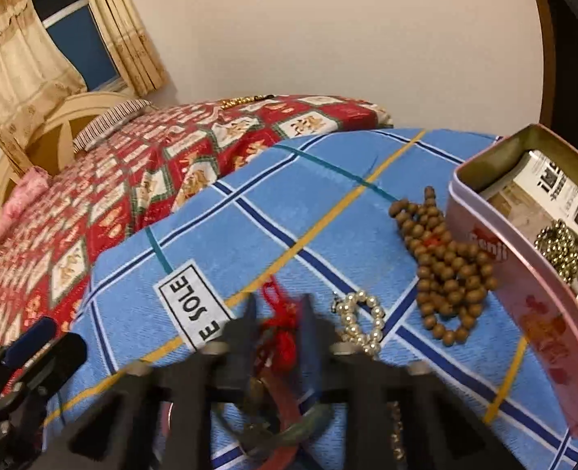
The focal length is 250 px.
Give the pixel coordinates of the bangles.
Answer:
[279, 437]

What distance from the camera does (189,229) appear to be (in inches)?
7.43

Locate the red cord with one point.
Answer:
(283, 327)

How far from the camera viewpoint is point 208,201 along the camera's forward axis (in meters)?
0.210

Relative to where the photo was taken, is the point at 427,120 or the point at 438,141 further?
the point at 427,120

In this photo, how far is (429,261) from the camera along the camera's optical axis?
0.378 feet

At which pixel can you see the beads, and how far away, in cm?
(446, 270), 10.7 cm

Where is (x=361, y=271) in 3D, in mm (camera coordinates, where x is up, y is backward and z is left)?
(-21, -142, -43)

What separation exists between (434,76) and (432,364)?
1.201m

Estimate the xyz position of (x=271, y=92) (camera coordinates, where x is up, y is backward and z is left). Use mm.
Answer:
(995, -1538, 110)

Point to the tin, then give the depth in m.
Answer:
[486, 221], 0.098 m

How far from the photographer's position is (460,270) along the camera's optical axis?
99 millimetres

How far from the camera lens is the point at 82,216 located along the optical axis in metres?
0.327

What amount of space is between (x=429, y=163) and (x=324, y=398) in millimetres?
194

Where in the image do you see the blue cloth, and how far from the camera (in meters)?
[283, 225], 0.178 meters

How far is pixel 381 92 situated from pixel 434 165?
1161 millimetres

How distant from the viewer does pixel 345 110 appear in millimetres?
371

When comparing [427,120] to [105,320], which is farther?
[427,120]

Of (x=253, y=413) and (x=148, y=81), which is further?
(x=148, y=81)

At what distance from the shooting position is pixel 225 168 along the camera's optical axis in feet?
0.933

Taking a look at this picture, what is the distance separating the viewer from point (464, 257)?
104mm

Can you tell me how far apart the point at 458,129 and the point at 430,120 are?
0.492 ft
